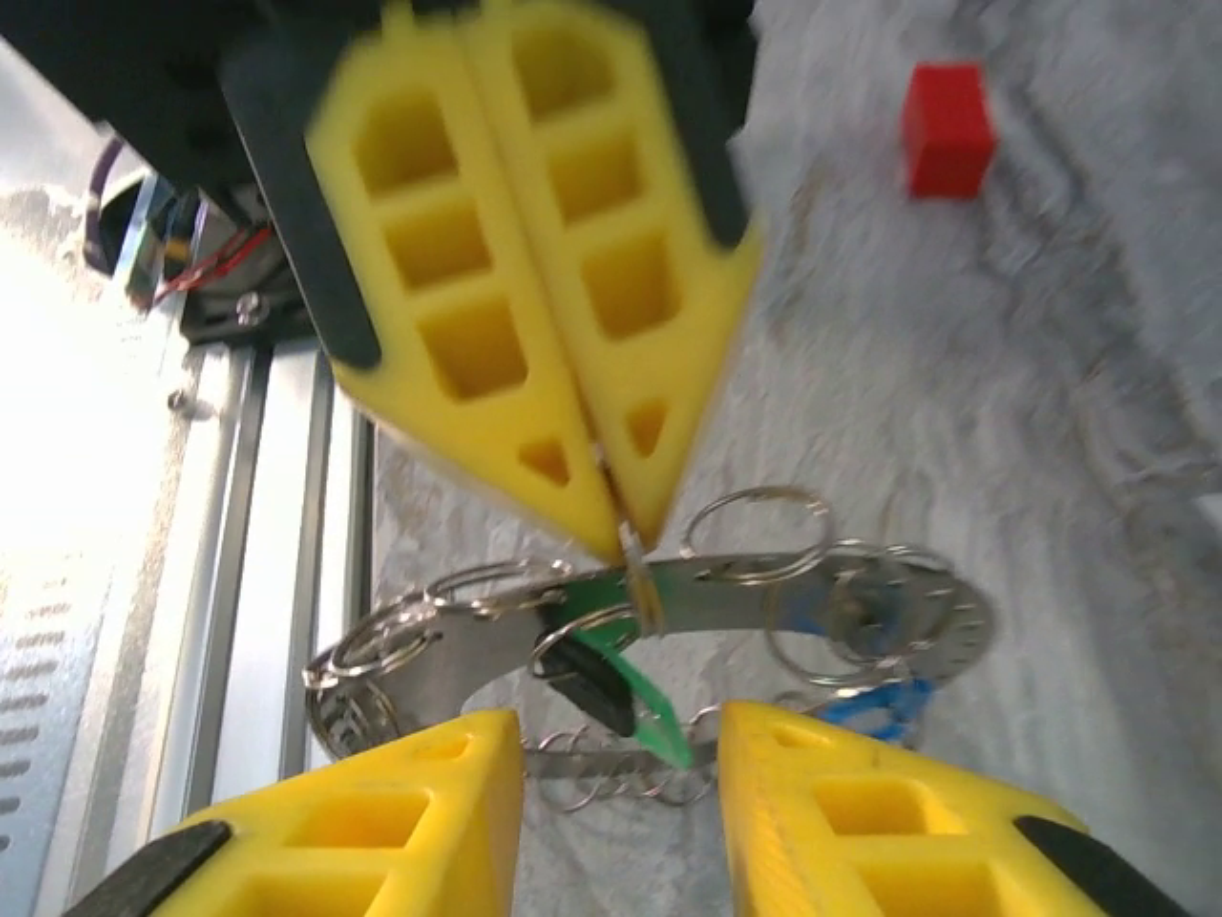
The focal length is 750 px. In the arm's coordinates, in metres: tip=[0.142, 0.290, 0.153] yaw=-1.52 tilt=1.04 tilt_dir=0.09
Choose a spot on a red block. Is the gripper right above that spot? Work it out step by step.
Red block: pixel (948, 128)
Going straight down, the gripper lands at: (654, 862)
Offset right in the image ~ 0.139 m
Offset up in the image ~ 0.271 m
Image right, in the arm's axes = (cos(yaw), sin(yaw)) = (cos(-1.52), sin(-1.52)) = (0.051, -0.999)
Image up, in the arm's axes = (-sin(yaw), cos(yaw)) = (0.999, 0.051)
Move = offset right * image right + offset up * image up = 0.139 * (0.051, -0.999) + 0.271 * (0.999, 0.051) = (0.278, -0.125) m
New position = tip + move = (0.142, 0.290) + (0.278, -0.125) = (0.420, 0.165) m
Distance to move = sqrt(0.278**2 + (-0.125)**2) = 0.305 m
Lined up (within 0.02 m)? 0.305 >= 0.02, so no
